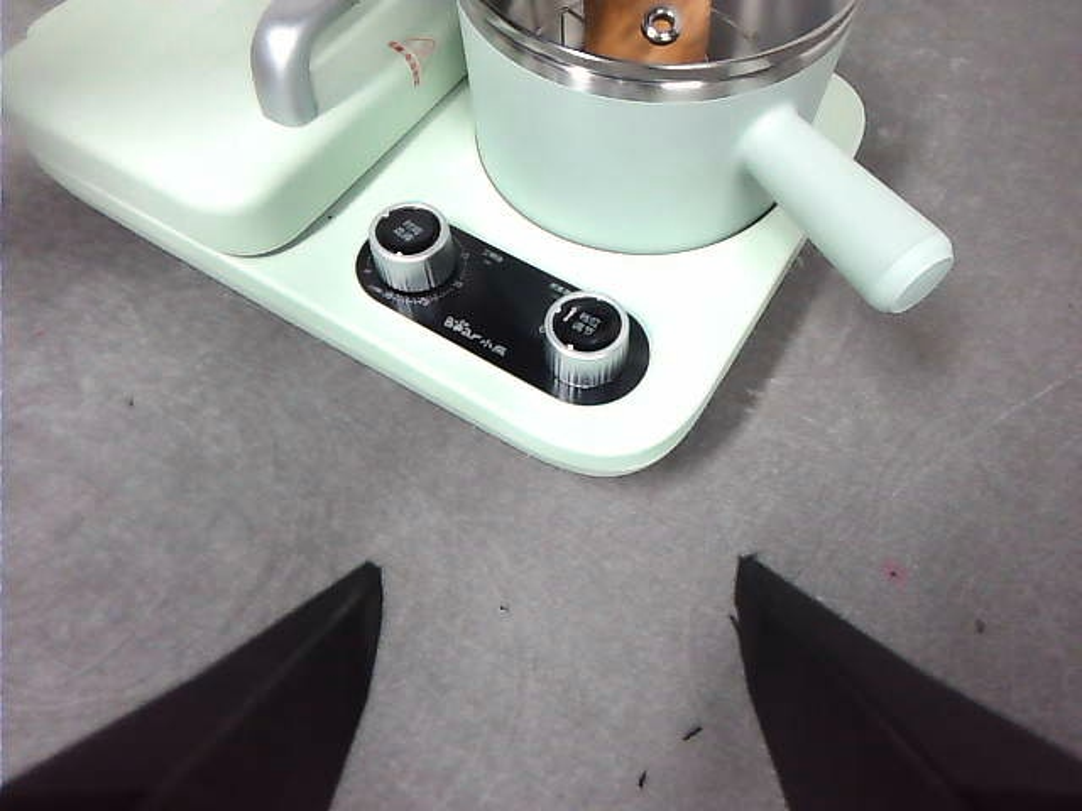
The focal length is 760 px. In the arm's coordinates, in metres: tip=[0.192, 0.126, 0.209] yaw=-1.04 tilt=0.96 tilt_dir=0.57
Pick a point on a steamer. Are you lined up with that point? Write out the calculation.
Steamer: pixel (626, 152)
Where the gripper would land if it went straight down: (581, 771)
Error right in the picture ≈ 0.021 m
Error up in the picture ≈ 0.193 m
Picture right, in the arm's axes = (cos(yaw), sin(yaw)) = (cos(-1.04), sin(-1.04)) = (0.506, -0.862)
Picture up, in the arm's axes = (-sin(yaw), cos(yaw)) = (0.862, 0.506)
Move = error right × picture right + error up × picture up = 0.021 × (0.506, -0.862) + 0.193 × (0.862, 0.506) = (0.177, 0.080) m
New position = tip + move = (0.192, 0.126) + (0.177, 0.080) = (0.369, 0.206) m
Distance to move = √(0.177² + 0.080²) = 0.194 m
Lined up (within 0.02 m)? 0.194 ≥ 0.02, so no
